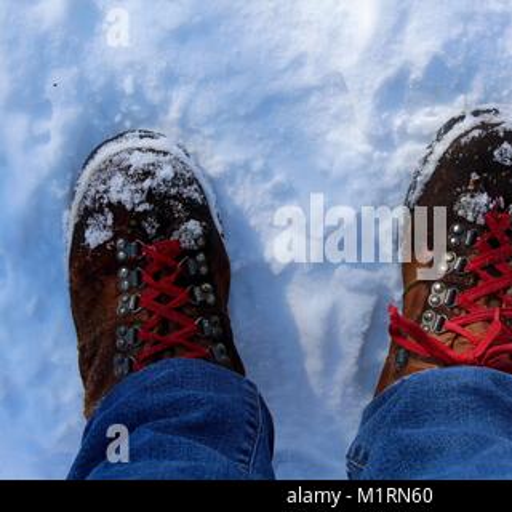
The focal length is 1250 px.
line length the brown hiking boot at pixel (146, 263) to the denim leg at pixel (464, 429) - 11.4 in
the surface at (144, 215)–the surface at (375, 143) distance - 7.2 in
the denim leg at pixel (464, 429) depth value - 31.7 in
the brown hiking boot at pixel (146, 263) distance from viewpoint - 37.4 in
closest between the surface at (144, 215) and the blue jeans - the blue jeans
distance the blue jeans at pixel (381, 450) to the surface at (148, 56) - 13.7 in
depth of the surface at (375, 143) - 37.4 in
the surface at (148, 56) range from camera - 37.0 in
